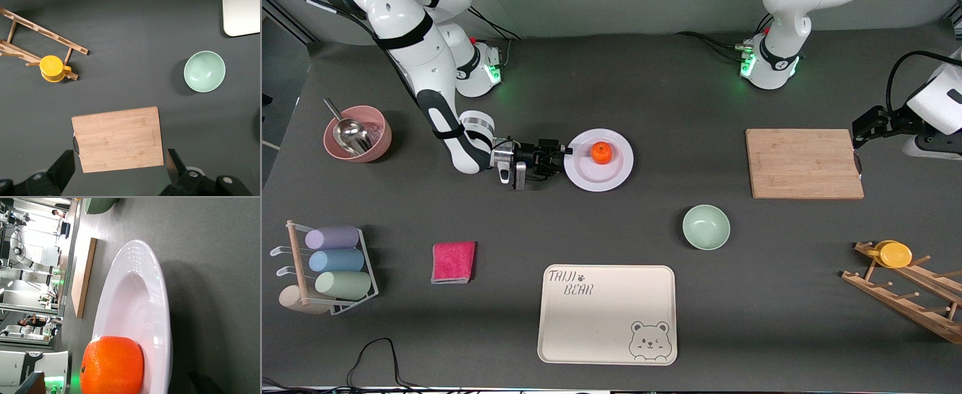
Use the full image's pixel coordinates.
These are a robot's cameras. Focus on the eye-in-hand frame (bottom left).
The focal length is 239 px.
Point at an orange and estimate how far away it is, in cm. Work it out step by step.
Position in the image: (112, 369)
Edges: (81, 370), (143, 370)
Size in pixels = 143 − 81 = 62 px
True size ≈ 6.2 cm
Depth = focal length × true size ÷ size in pixels = 239 × 6.2 ÷ 62 = 23.9 cm
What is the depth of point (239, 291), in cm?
13.9
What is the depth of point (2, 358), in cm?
74.9
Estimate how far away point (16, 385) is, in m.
0.762
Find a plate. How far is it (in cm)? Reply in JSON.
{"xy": [137, 269], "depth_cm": 22.1}
